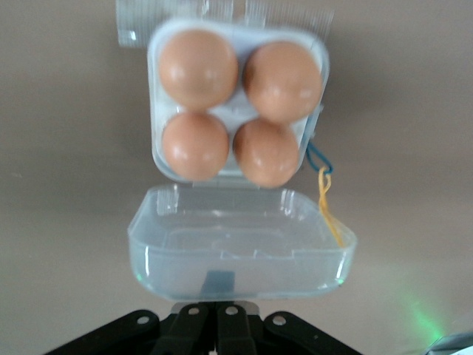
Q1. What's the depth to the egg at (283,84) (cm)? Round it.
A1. Approx. 15 cm

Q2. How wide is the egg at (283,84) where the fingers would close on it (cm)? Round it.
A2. Approx. 4 cm

